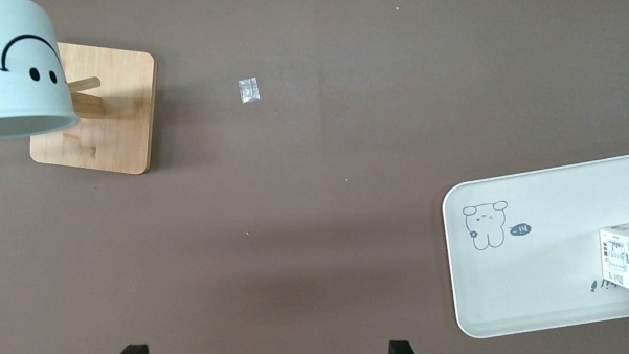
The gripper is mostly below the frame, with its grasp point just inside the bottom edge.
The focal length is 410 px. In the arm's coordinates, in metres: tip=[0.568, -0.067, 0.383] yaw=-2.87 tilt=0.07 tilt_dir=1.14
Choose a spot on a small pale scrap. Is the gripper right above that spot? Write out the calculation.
Small pale scrap: at (248, 88)
Where the gripper would land: (303, 203)
Error right in the image ≈ -0.070 m
Error up in the image ≈ 0.152 m
Image right, in the arm's axes = (cos(yaw), sin(yaw)) = (cos(-2.87), sin(-2.87)) = (-0.963, -0.268)
Image up, in the arm's axes = (-sin(yaw), cos(yaw)) = (0.268, -0.963)
Move = error right × image right + error up × image up = -0.070 × (-0.963, -0.268) + 0.152 × (0.268, -0.963) = (0.108, -0.128) m
Goal = tip + move = (0.568, -0.067) + (0.108, -0.128) = (0.676, -0.195) m
Distance to move = √(0.108² + (-0.128)²) = 0.167 m
Lined up (within 0.02 m)? 0.167 ≥ 0.02, so no
